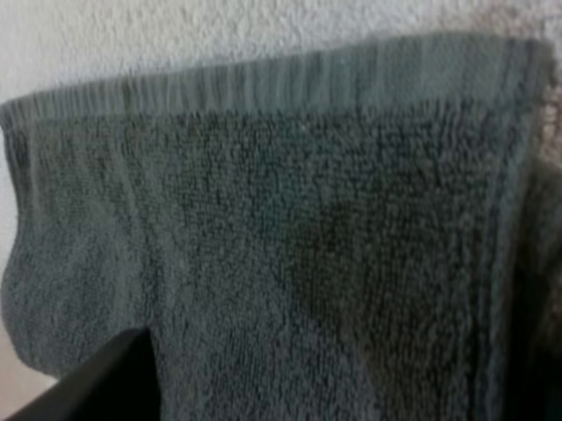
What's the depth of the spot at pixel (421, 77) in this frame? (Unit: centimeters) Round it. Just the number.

12

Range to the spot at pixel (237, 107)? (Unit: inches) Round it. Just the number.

6

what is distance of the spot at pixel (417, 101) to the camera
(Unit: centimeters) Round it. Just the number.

12

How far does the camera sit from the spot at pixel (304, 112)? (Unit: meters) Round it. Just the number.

0.14

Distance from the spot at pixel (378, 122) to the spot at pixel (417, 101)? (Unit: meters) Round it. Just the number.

0.01

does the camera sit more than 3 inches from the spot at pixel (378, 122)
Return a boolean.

true

